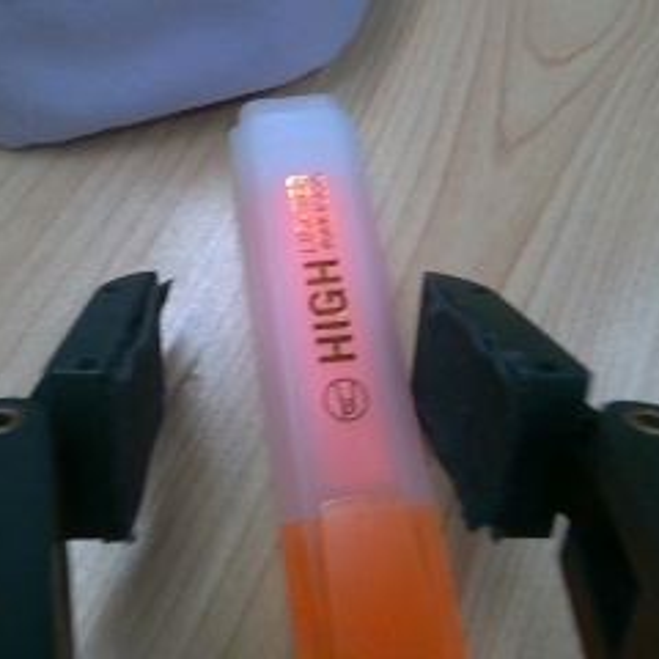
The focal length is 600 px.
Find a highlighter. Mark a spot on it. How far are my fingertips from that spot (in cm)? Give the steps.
Where the fingertips would meet: at (306, 340), depth: about 11.2 cm
Highlighter: at (366, 569), depth: about 8.5 cm
Ahead = object depth - fingertip depth = 8.5 - 11.2 = -2.7 cm
Right of the fingertips: about 0.6 cm
Down from the fingertips: about 3.2 cm
Straight-line distance = sqrt(ahead^2 + right^2 + down^2) = sqrt((-2.7)^2 + 0.6^2 + 3.2^2) = 4.2 cm
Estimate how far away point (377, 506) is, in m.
0.089
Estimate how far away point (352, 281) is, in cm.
10.2
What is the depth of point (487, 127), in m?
0.132
